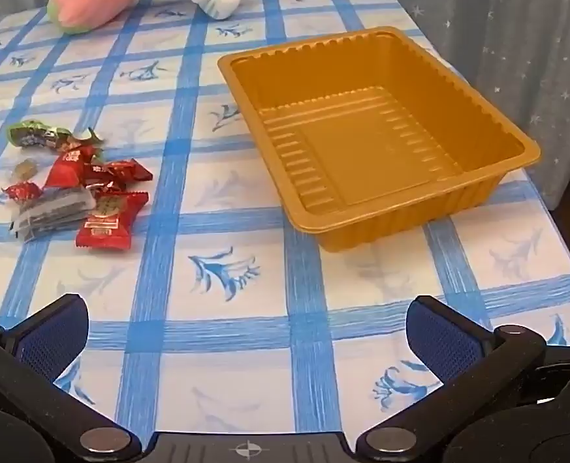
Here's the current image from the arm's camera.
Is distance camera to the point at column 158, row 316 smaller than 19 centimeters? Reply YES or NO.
NO
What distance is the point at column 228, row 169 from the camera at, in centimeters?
Roughly 46.7 centimeters from the viewpoint.
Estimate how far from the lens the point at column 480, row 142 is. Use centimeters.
That's 41.6 centimeters.
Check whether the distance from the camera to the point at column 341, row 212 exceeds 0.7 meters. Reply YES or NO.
NO
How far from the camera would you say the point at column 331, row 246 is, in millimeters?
I'd say 379 millimeters.
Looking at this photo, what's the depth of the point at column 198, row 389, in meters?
Roughly 0.313 meters from the viewpoint.
